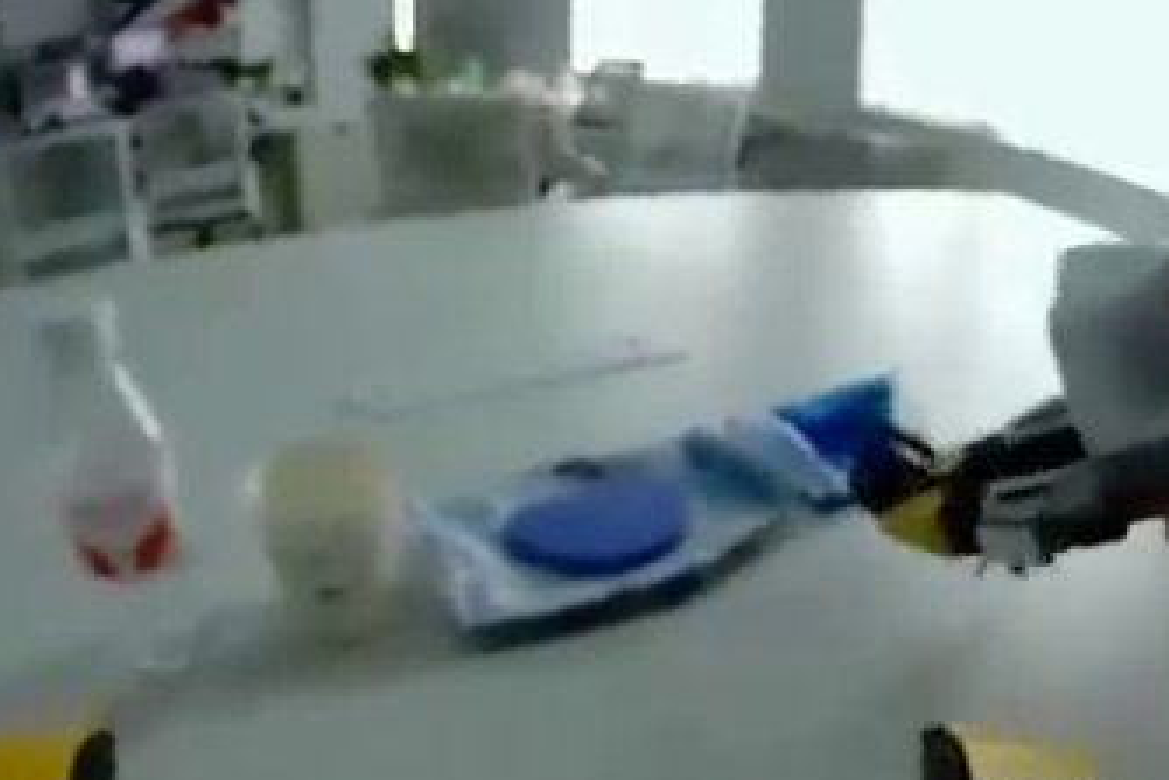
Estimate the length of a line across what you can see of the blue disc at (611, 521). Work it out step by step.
Real size ≈ 10.0 cm
Edges: (509, 521), (687, 521)
Size in pixels = 687 - 509 = 178 px
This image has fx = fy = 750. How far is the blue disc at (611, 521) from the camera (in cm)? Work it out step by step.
Distance from the camera = focal length · real size / size in pixels = 750 · 10.0 / 178 = 42.1 cm
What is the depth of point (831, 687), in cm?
30.7
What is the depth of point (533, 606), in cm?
34.8
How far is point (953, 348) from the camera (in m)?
0.68
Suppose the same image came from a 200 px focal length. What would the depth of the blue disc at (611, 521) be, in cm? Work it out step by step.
Distance from the camera = focal length · real size / size in pixels = 200 · 10.0 / 178 = 11.2 cm
